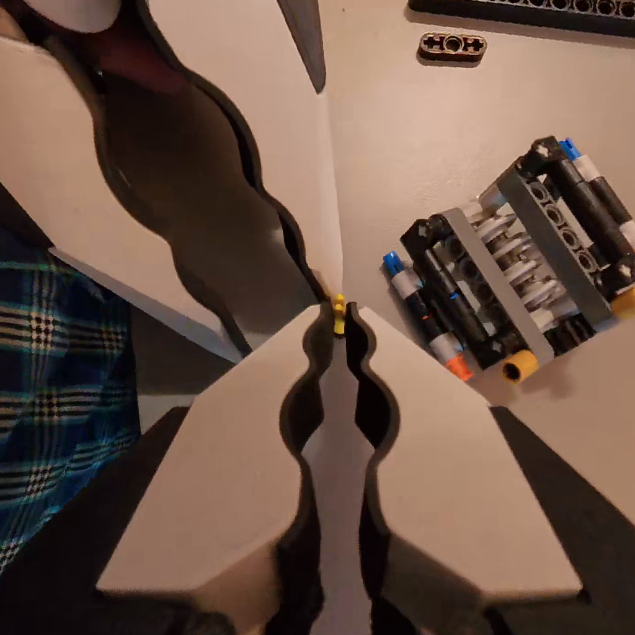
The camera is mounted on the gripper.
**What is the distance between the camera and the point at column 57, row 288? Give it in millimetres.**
130

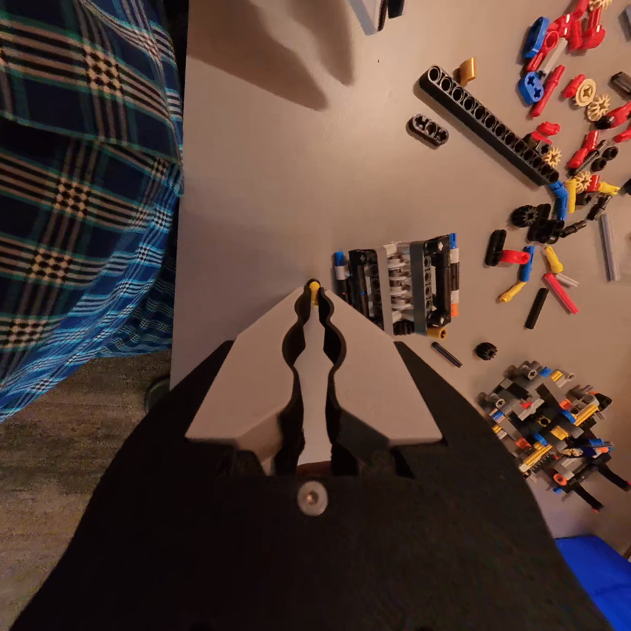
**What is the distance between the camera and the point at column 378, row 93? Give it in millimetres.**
136

